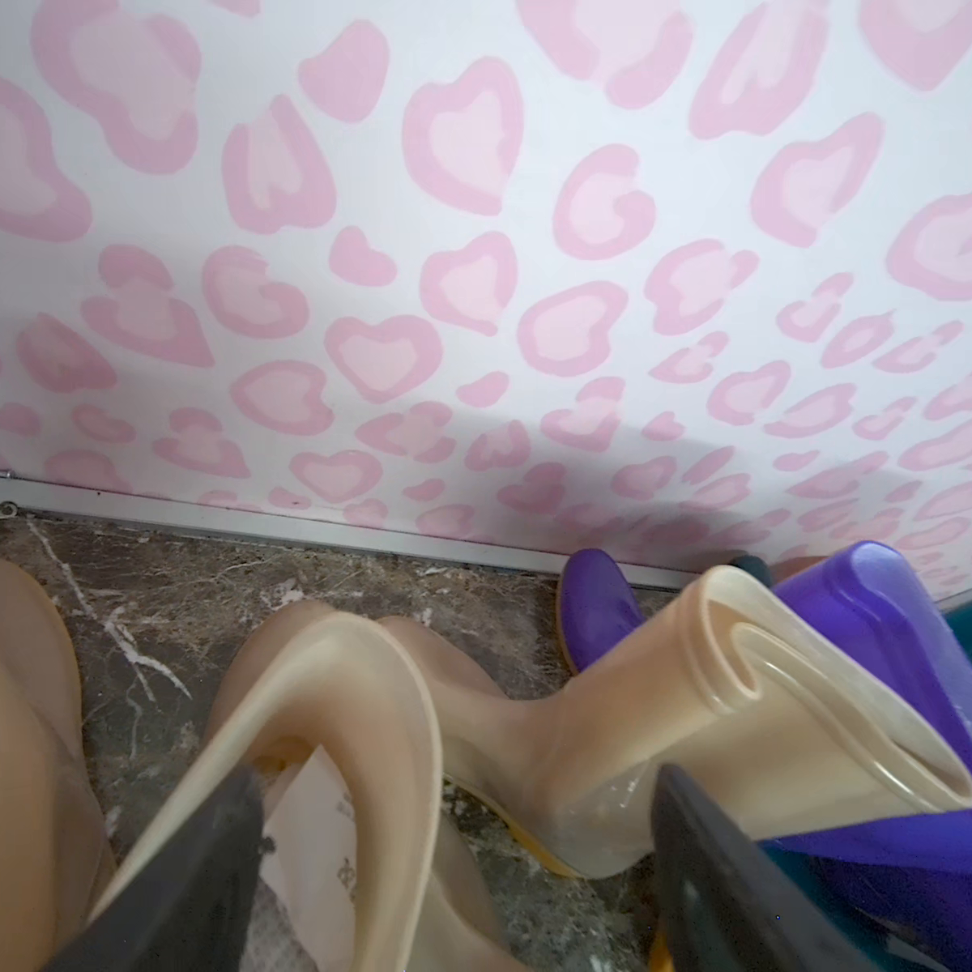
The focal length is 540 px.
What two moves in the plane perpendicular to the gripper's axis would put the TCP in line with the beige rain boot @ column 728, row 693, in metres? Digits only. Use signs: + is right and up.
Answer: (0.107, -0.076)
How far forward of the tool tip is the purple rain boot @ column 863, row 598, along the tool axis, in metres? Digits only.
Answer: 0.169
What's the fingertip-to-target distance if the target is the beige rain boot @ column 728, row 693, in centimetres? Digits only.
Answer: 16.1
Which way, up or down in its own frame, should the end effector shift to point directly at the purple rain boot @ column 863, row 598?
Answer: down
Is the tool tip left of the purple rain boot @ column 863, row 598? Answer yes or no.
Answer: yes
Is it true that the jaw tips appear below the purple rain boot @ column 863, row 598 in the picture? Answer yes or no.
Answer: yes
